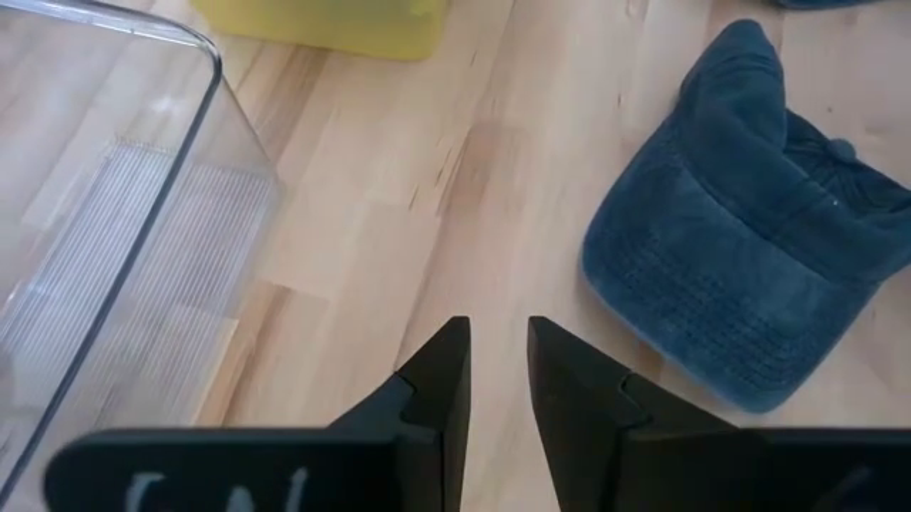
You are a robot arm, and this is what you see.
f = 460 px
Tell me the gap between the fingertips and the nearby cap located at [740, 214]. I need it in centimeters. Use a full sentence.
The straight-line distance between the gripper tips and the nearby cap located at [740, 214] is 18.1 centimeters.
